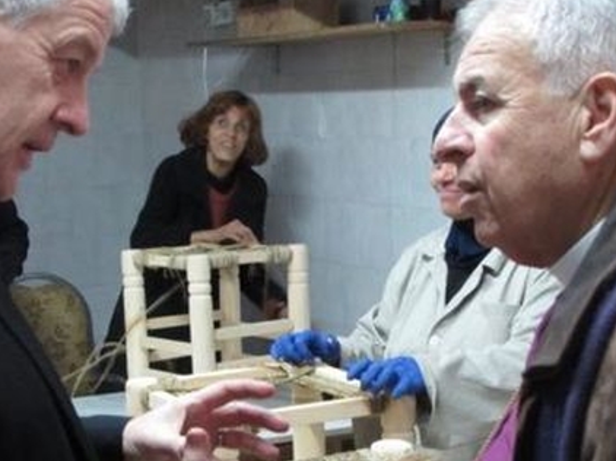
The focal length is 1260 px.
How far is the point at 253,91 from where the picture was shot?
4.99 m

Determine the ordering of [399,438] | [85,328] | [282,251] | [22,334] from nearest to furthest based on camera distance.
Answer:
1. [22,334]
2. [399,438]
3. [282,251]
4. [85,328]

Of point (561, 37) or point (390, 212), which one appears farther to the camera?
point (390, 212)

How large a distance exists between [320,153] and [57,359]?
1188 mm

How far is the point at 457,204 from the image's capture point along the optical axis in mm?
1384

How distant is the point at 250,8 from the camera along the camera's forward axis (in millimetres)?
4511

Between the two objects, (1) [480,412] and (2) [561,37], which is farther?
(1) [480,412]

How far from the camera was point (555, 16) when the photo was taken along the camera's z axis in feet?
4.00

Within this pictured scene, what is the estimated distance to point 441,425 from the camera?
243 centimetres

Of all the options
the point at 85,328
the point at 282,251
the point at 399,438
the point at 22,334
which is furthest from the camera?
the point at 85,328

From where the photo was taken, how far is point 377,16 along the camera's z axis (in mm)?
3972

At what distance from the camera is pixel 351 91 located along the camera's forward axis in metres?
4.34

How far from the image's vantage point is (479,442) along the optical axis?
2441 millimetres

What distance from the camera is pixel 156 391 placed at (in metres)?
2.50

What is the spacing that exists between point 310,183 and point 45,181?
1566 mm

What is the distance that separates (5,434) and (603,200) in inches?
23.8

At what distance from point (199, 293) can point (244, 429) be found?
6.39 ft

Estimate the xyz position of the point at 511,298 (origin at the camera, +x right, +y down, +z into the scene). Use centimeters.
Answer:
(41, 14, 257)

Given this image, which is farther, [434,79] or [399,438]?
[434,79]

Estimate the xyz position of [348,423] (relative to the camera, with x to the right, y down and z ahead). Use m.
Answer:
(0.10, 0.46, 3.00)

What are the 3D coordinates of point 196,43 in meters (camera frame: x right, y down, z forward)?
(-0.47, -0.78, 5.28)

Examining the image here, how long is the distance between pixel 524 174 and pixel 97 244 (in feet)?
15.6

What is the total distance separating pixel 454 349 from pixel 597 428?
1.46m
